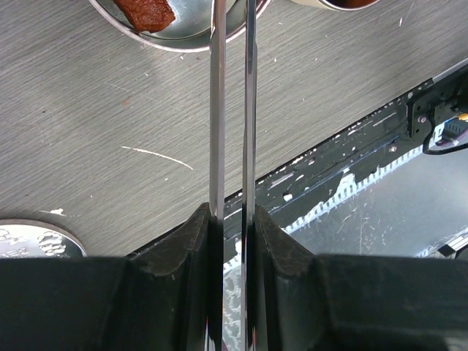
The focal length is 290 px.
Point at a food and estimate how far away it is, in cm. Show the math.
Position in the image: (148, 14)
Endpoints: (126, 16), (174, 16)
Apparent span = 174 - 126 = 48 px
Actual span: about 3.4 cm
Distance = focal length * actual span / apparent span = 290 * 3.4 / 48 = 20.5 cm
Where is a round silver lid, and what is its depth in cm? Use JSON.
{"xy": [25, 238], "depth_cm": 28.6}
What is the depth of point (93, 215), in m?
0.306
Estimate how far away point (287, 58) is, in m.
0.293
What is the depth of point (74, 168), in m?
0.272
